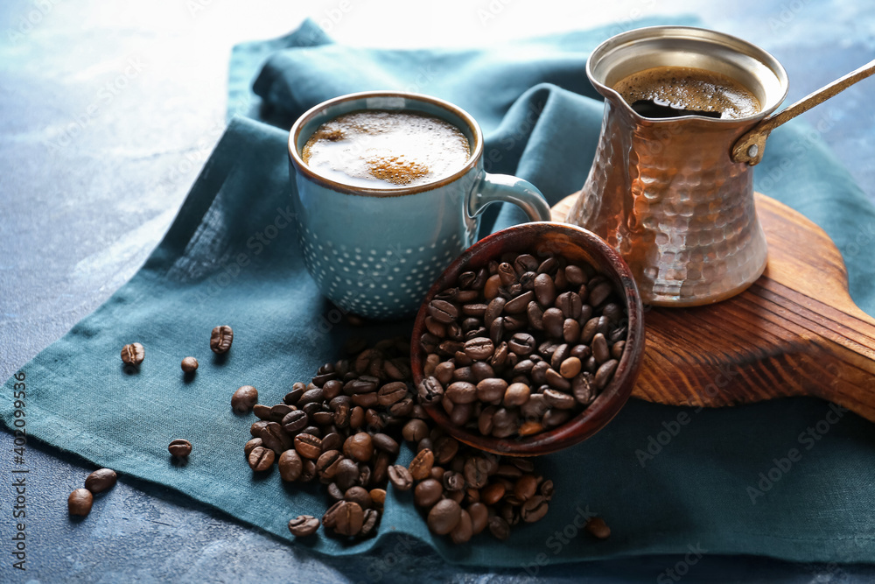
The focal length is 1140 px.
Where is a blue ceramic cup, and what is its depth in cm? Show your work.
Position in the image: (392, 219)
Edges: (304, 254), (520, 179)
Size in the image = sqrt((520 - 304)^2 + (254 - 179)^2) = 229 px
Physical size: about 10.1 cm
Depth = focal length * physical size / size in the image = 1140 * 10.1 / 229 = 50.3 cm
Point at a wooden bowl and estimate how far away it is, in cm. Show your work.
Position in the image: (573, 253)
Edges: (536, 454), (554, 223)
Size in the image = sqrt((554 - 536)^2 + (454 - 223)^2) = 232 px
Physical size: about 9.5 cm
Depth = focal length * physical size / size in the image = 1140 * 9.5 / 232 = 46.7 cm
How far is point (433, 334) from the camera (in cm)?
48.9
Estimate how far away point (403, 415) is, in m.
0.49
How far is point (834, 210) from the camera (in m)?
0.61
